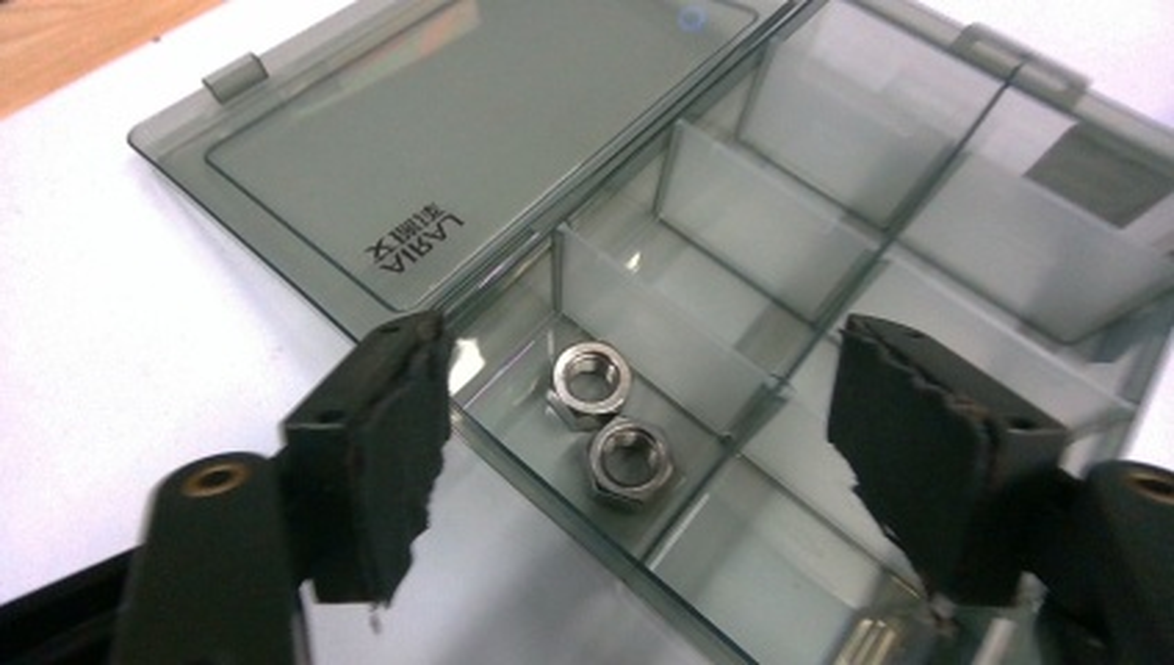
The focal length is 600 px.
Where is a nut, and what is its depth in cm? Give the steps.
Position in the image: (588, 358)
Edge pixels: (558, 414), (617, 356)
Span in pixels = sqrt((617 - 558)^2 + (414 - 356)^2) = 83 px
Actual span: about 2.2 cm
Depth = focal length * actual span / span in pixels = 600 * 2.2 / 83 = 15.9 cm
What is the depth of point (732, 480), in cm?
16.0
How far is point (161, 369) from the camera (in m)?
0.167
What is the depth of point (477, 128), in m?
0.210
